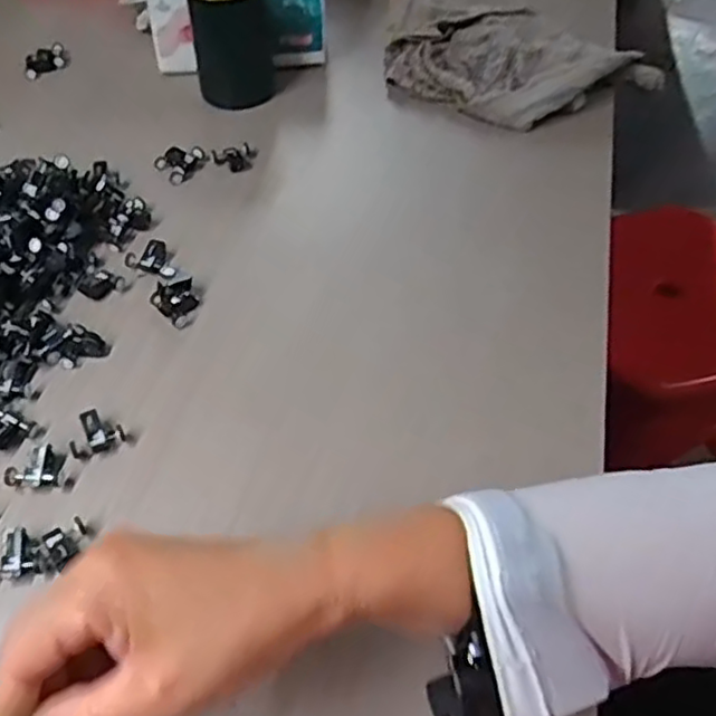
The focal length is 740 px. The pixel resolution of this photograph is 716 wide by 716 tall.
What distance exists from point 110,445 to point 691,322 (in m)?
0.701

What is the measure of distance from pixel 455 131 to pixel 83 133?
32.6 cm

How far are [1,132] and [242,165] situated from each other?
229 mm

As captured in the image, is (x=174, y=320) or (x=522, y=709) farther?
(x=174, y=320)

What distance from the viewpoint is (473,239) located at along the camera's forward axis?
2.208 feet

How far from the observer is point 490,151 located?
25.56 inches

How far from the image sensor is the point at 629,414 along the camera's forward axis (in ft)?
2.659

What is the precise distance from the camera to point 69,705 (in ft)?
0.840

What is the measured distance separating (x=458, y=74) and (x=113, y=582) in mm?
553

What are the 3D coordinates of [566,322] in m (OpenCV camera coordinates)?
(0.192, -0.032, 0.705)

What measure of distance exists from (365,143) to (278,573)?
0.478m

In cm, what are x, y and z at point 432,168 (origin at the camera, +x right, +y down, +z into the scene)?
(6.3, -16.3, 65.3)

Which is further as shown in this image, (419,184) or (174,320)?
(419,184)

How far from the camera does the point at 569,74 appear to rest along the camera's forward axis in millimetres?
652

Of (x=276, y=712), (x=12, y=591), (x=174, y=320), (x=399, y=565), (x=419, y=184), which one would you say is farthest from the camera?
(x=419, y=184)

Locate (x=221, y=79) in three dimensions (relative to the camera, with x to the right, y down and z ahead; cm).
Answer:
(-12.4, -25.0, 67.0)

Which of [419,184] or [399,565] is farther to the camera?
[419,184]

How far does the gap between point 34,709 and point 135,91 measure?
0.585m

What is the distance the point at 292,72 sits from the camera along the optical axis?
701 mm

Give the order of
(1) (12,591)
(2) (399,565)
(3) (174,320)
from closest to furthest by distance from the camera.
1. (2) (399,565)
2. (1) (12,591)
3. (3) (174,320)

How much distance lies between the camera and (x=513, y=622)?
0.293 metres

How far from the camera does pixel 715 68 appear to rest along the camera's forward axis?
3.356 feet

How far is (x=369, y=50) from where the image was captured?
72.4cm
